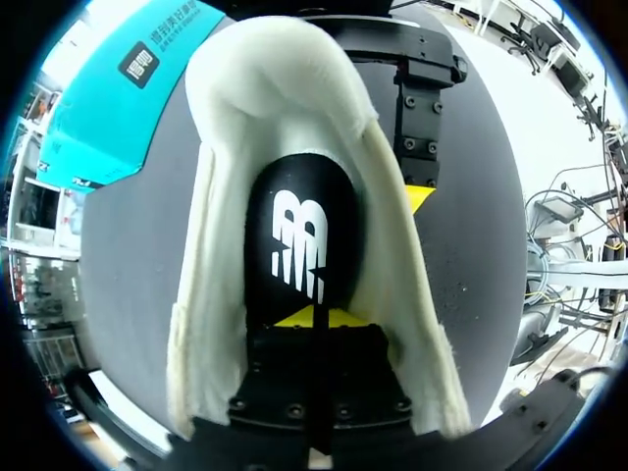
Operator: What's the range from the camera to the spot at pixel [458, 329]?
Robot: Depth: 11.8 cm.
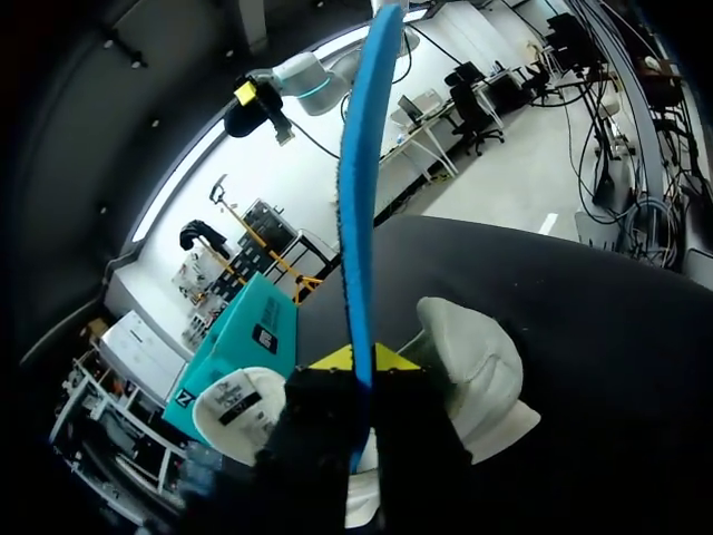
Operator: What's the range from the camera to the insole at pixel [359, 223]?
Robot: Depth: 6.9 cm.
